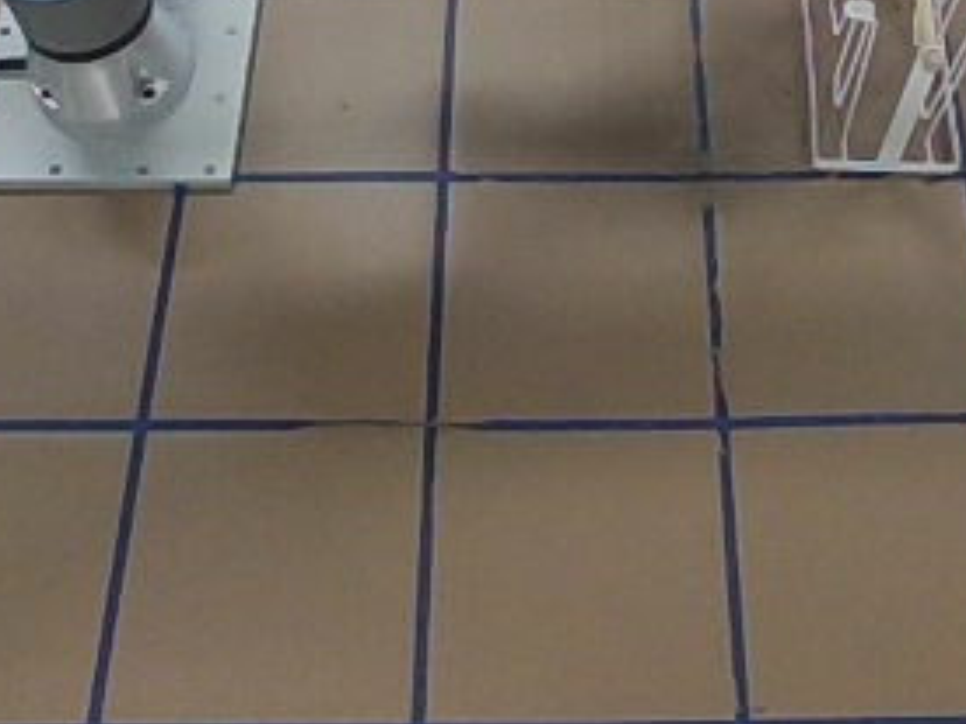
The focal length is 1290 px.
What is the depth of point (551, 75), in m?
1.238
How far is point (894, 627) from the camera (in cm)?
97.8
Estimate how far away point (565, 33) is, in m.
1.261
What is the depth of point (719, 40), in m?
1.257
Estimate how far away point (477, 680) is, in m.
0.962
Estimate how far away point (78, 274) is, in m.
1.134
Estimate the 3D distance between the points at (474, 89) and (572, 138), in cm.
10.8
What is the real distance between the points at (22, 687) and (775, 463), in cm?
59.9
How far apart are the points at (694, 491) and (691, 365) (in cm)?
11.0
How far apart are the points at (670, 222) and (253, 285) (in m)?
0.372
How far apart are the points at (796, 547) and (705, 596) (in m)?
0.082
